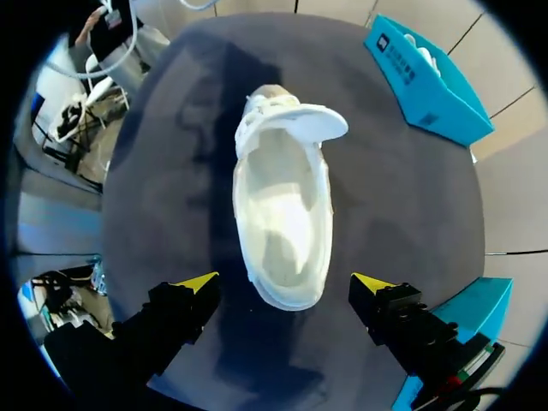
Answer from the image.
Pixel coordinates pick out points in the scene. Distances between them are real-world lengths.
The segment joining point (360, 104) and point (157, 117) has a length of 40.8 centimetres.
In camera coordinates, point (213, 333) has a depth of 21.0 centimetres.
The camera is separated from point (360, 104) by 29.2 centimetres.
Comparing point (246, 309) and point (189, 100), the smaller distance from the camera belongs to point (246, 309).
